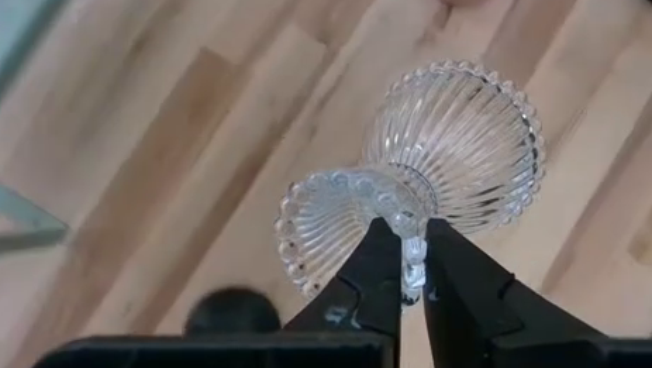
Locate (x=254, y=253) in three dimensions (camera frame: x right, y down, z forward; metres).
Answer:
(-0.052, 0.051, 0.347)

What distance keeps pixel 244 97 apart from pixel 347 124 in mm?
80

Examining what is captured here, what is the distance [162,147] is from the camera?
13.72 inches

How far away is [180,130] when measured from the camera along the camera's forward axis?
0.35m

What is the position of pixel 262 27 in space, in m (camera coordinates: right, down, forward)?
(-0.047, -0.119, 0.348)

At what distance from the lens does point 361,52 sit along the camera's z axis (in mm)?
346

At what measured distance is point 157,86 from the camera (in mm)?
349

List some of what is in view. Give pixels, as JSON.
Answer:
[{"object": "clear glass holder", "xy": [454, 144]}]

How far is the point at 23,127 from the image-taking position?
1.149ft

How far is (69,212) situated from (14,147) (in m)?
0.06

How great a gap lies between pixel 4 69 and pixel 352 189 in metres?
0.18

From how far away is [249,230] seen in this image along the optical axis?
34.7cm

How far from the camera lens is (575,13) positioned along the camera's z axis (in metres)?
0.34

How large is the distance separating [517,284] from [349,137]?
280 mm

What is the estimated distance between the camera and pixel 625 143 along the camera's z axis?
0.34 metres
